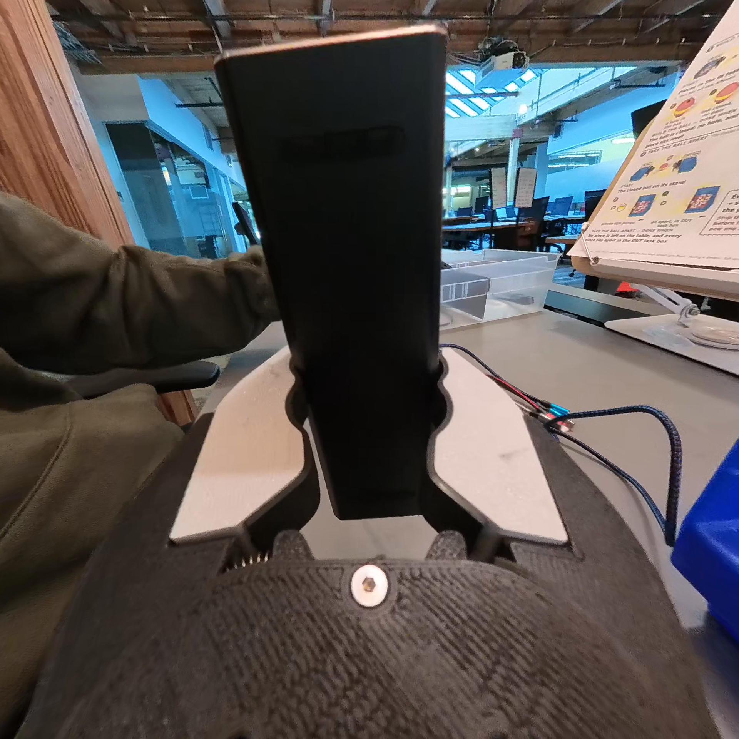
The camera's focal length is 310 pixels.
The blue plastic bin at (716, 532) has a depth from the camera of 124 mm.
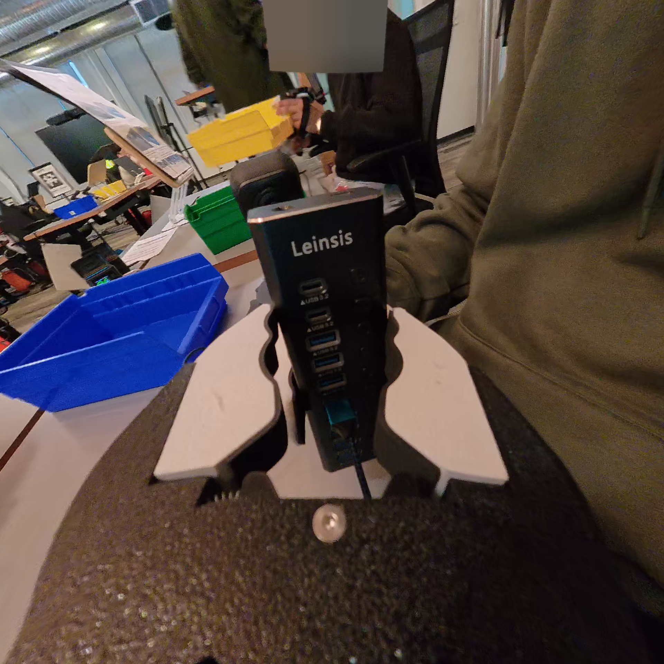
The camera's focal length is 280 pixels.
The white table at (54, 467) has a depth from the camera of 354 mm.
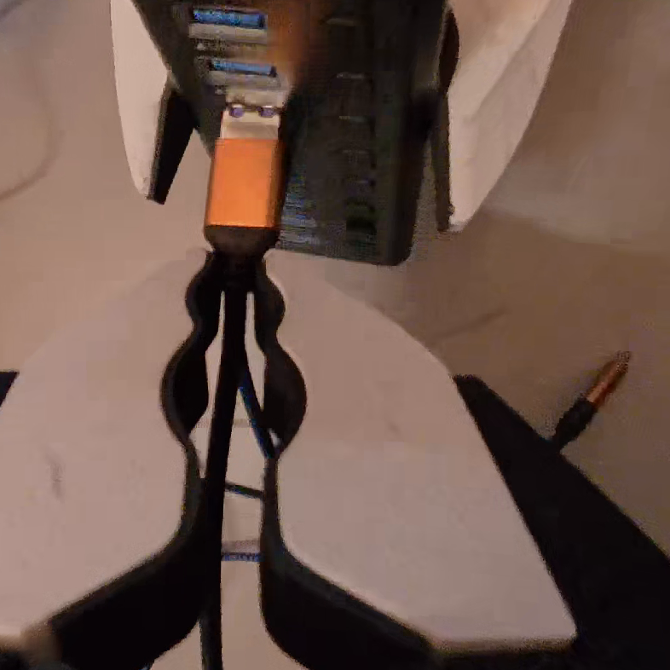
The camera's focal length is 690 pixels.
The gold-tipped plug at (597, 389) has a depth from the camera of 248 mm.
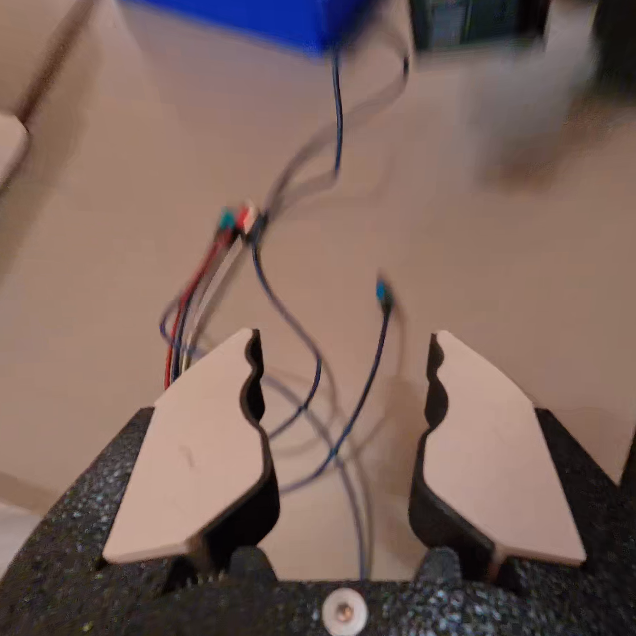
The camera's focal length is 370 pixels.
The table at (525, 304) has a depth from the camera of 233 mm.
